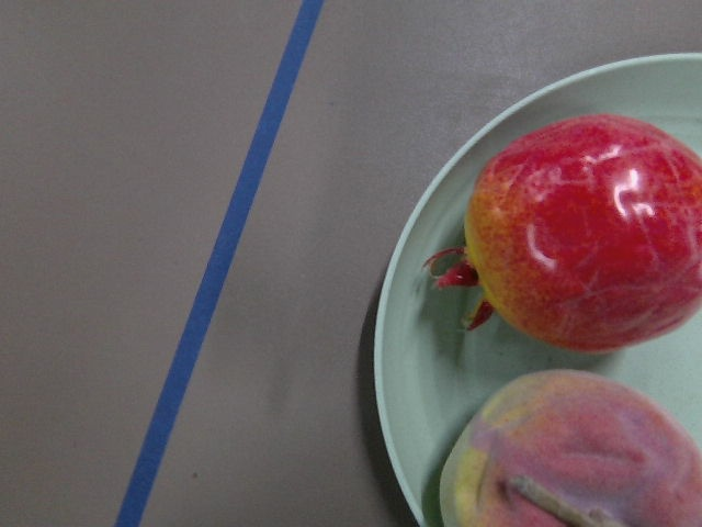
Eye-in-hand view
### Estimate depth: point (x=253, y=160).
approximately 233 millimeters

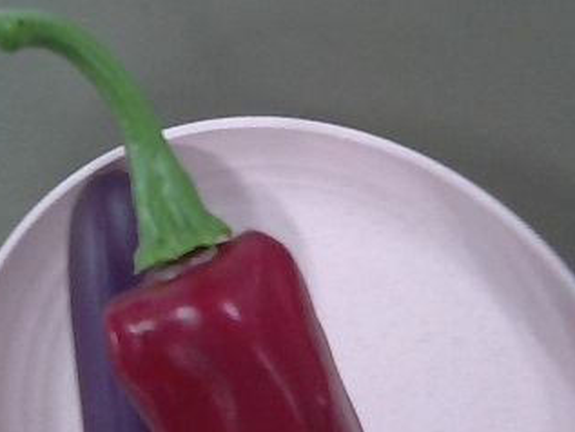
### Estimate depth: point (x=381, y=402).
approximately 248 millimeters

